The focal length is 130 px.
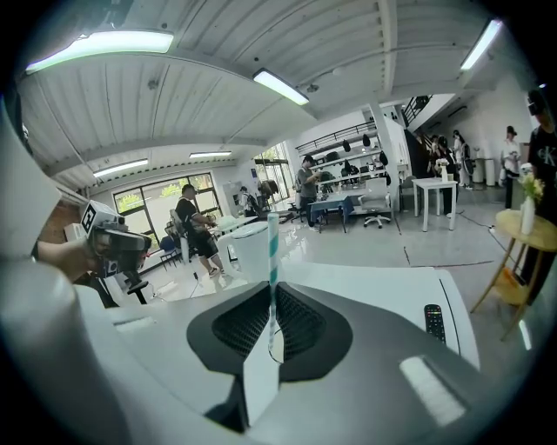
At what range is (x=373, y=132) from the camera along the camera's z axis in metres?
2.153

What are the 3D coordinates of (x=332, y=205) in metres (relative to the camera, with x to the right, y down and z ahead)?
(1.040, -0.260, 2.329)

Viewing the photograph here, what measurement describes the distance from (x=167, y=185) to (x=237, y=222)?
12.147ft

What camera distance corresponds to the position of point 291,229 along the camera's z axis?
3400 mm

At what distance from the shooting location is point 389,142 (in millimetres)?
2123

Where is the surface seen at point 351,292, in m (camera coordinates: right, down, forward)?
(0.232, 0.226, 0.344)

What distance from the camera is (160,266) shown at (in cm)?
325.3

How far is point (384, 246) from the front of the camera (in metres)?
1.583

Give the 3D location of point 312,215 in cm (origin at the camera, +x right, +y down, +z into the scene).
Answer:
(72.0, -8.8, 258.0)

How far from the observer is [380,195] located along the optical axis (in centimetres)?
213.0

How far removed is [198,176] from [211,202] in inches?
45.21

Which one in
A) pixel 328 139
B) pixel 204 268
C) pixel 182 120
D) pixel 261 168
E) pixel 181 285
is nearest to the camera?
pixel 182 120

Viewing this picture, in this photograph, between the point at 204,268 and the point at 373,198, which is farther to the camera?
the point at 204,268

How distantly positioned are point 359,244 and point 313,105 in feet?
10.336

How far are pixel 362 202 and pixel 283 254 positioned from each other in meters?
1.886

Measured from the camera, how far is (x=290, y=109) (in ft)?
8.093

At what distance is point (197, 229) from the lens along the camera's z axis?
5.884 ft

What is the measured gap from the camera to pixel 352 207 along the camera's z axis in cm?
260.7

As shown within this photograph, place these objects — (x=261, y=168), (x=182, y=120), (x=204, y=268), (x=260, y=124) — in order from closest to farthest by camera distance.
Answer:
(x=182, y=120)
(x=204, y=268)
(x=260, y=124)
(x=261, y=168)

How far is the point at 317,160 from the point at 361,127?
6590mm

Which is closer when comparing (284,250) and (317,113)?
(284,250)

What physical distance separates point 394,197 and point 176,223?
4.273 m
